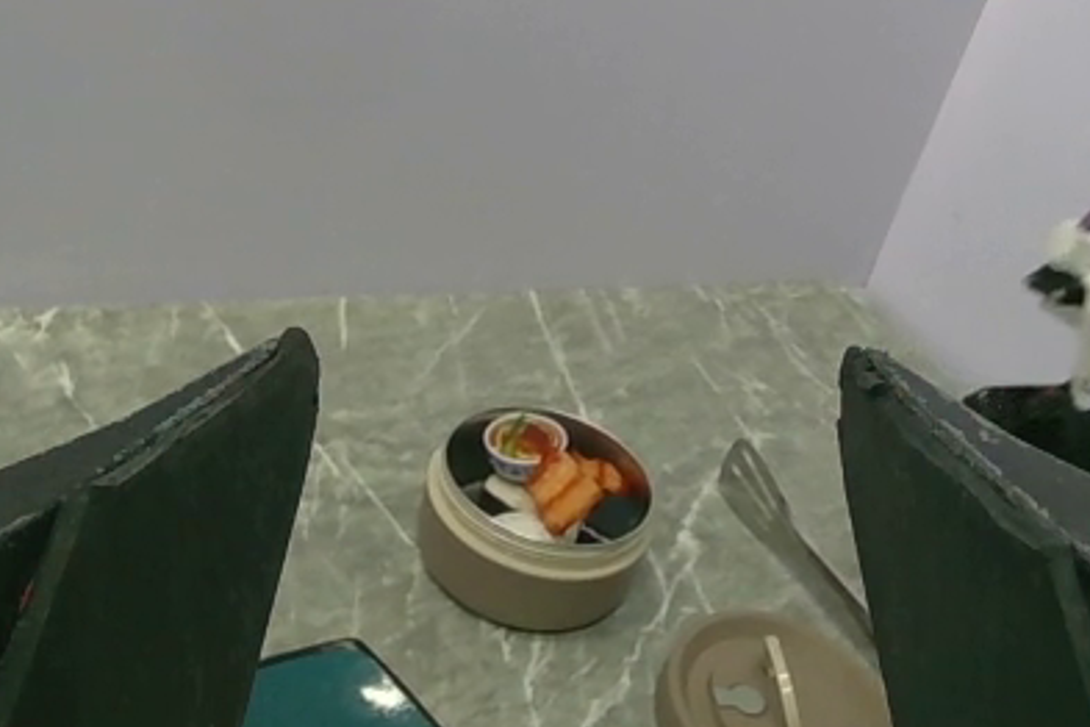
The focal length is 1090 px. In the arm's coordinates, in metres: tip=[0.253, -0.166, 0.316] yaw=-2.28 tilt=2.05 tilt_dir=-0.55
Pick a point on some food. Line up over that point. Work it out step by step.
Food: pixel (553, 475)
Where the gripper would land: below the picture
Error right in the picture ≈ 0.038 m
Error up in the picture ≈ 0.324 m
Picture right, in the arm's axes = (cos(yaw), sin(yaw)) = (cos(-2.28), sin(-2.28)) = (-0.651, -0.759)
Picture up, in the arm's axes = (-sin(yaw), cos(yaw)) = (0.759, -0.651)
Move = error right · picture right + error up · picture up = 0.038 · (-0.651, -0.759) + 0.324 · (0.759, -0.651) = (0.221, -0.240) m
Target = tip + move = (0.253, -0.166) + (0.221, -0.240) = (0.474, -0.406) m
Length of the move = √(0.221² + (-0.240)²) = 0.326 m
Lined up before the move (within 0.02 m)? 0.326 ≥ 0.02, so no
